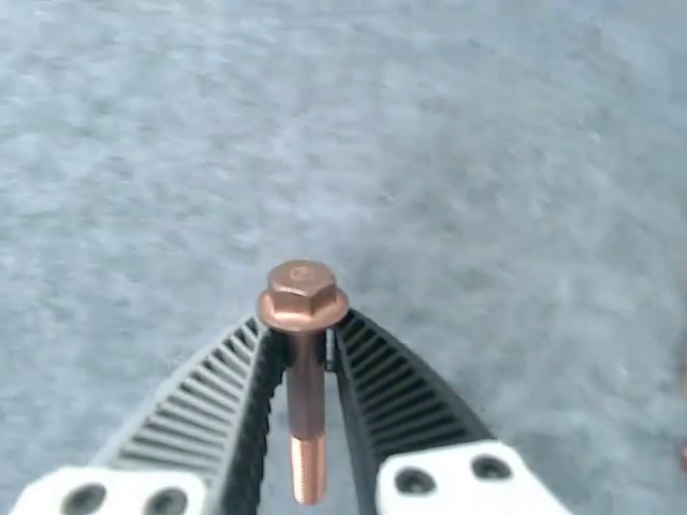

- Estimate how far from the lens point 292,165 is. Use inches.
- Approximately 7.5 inches.
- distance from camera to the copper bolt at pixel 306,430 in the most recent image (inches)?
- Looks like 5.1 inches.
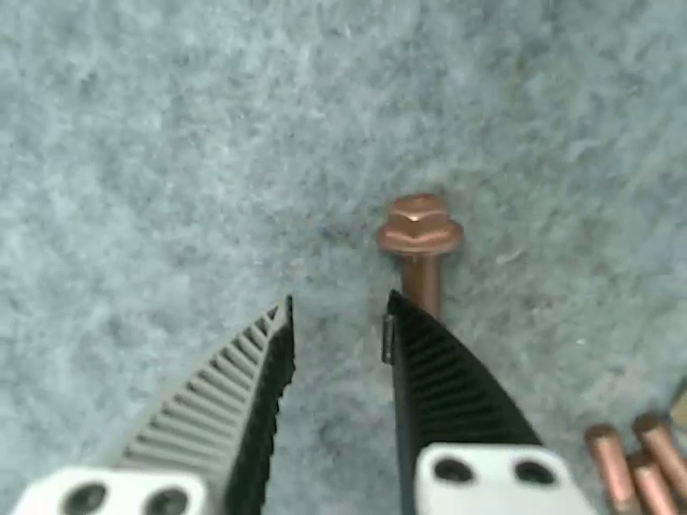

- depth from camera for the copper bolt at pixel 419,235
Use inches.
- 4.8 inches.
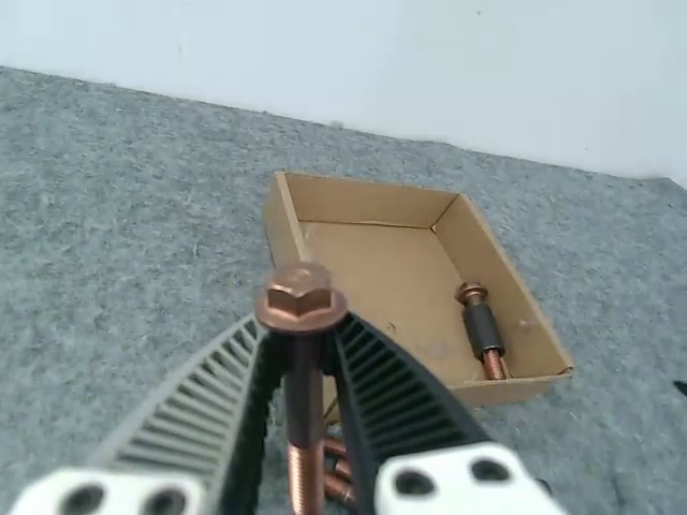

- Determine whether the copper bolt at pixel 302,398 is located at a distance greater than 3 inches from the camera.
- Yes
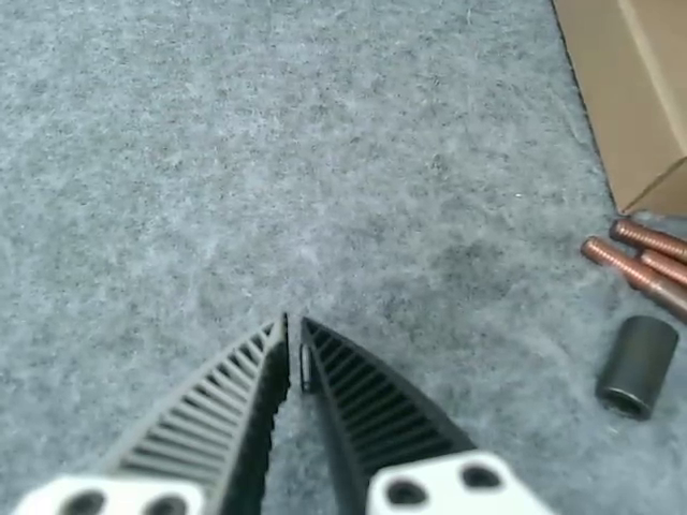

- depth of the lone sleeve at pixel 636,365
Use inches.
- Somewhere near 6.1 inches.
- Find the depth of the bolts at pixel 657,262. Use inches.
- Close to 7.0 inches.
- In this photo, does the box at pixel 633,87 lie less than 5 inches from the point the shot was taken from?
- No
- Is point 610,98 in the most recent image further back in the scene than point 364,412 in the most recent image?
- Yes
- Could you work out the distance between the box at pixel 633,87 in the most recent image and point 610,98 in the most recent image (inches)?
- Around 0.5 inches.
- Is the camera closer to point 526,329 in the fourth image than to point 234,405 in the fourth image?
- No
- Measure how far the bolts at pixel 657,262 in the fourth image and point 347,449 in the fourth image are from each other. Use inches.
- It's about 5.9 inches.
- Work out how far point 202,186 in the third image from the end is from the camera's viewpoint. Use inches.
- Close to 5.0 inches.
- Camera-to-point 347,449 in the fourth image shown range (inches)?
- Point 347,449 in the fourth image shown sits about 3.4 inches away.
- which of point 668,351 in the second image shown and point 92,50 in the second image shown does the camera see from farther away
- Point 668,351 in the second image shown is further away.
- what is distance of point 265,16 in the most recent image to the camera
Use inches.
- It's about 9.0 inches away.
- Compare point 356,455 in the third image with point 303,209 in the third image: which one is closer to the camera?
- Pretty sure it's point 356,455 in the third image.
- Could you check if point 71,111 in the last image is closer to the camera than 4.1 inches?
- No
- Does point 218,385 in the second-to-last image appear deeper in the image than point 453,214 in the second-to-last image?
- No
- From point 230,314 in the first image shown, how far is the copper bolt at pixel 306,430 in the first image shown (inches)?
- The distance is about 2.3 inches.
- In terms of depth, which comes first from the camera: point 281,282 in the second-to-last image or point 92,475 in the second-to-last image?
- Point 92,475 in the second-to-last image is the nearer one.
